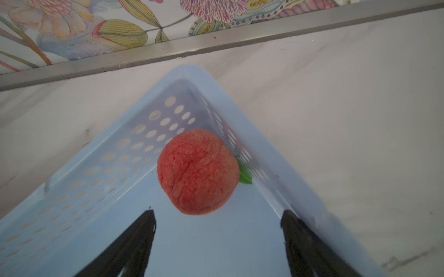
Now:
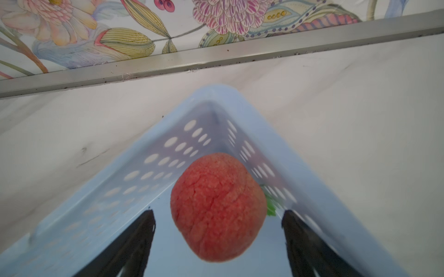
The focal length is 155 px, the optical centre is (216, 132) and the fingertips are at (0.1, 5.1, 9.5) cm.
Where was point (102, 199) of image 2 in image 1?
[100, 162]
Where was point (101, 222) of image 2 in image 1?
[102, 187]
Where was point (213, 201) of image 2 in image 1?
[189, 165]
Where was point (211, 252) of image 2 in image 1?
[188, 204]
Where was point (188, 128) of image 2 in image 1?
[169, 104]
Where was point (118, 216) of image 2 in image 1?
[117, 184]
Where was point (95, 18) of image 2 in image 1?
[91, 11]
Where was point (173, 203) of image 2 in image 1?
[158, 169]
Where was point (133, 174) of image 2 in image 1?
[124, 143]
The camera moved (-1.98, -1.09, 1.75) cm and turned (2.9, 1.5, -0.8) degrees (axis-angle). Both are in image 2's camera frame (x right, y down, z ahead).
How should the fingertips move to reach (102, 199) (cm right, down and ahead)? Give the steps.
Match in image 1: (100, 162)
Lens distortion: small
Corrected for the turn = (100, 162) rotated by (-2.9, -1.5, 0.8) degrees = (92, 169)
Parallax in y = 169 - 199 = -30 px
Pixels from centre = 169 - 132 = 37 px
Depth = (focal length * move down - pixels from centre * move ahead) / parallax = (155 * (-1.09) - 37 * 1.75) / (-30) = (-168.95 - 64.75) / (-30) = -233.7 / (-30) = 7.8 cm
Right of the camera ~ -5.8 cm
Down from the camera ~ 3.1 cm
Offset = (right, down, depth) - fingertips = (-5.8, 3.1, 7.8) - (0.1, 5.1, 9.5) = (-5.9, -2.0, -1.7) cm
Would closing now pinch that exact spot? no
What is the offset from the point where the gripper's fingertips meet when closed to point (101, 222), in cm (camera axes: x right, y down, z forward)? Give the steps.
Match in image 1: (102, 187)
Lens distortion: small
Corrected for the turn = (102, 187) rotated by (-2.9, -1.5, 0.8) degrees = (92, 196)
Parallax in y = 196 - 222 = -26 px
Pixels from centre = 196 - 132 = 64 px
Depth = (focal length * move down - pixels from centre * move ahead) / parallax = (155 * (-1.09) - 64 * 1.75) / (-26) = (-168.95 - 112) / (-26) = -280.95 / (-26) = 10.8 cm
Right of the camera ~ -8.0 cm
Down from the camera ~ 5.8 cm
Offset = (right, down, depth) - fingertips = (-8.0, 5.8, 10.8) - (0.1, 5.1, 9.5) = (-8.1, 0.7, 1.3) cm
Would closing now pinch that exact spot? no
